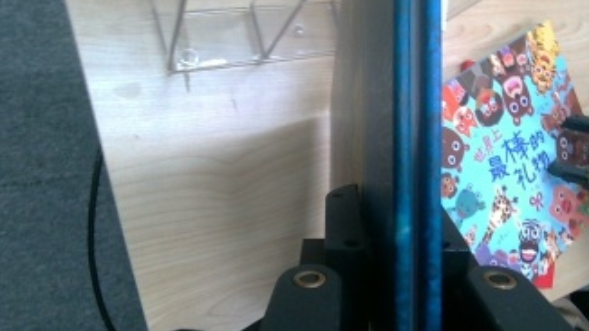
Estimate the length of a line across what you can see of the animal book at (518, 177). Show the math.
Physical size ≈ 27.8 cm
Edge pixels: (479, 61), (552, 275)
Size in pixels = √((552 - 479)² + (275 - 61)²) = 226 px
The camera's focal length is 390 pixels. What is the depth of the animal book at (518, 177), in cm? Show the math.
Depth = focal length · physical size / size in pixels = 390 · 27.8 / 226 = 48.0 cm
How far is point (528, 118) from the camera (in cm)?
45.8
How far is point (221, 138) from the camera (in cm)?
33.2
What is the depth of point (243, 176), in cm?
34.0
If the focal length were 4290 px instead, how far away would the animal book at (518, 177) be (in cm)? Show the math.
Depth = focal length · physical size / size in pixels = 4290 · 27.8 / 226 = 527.7 cm
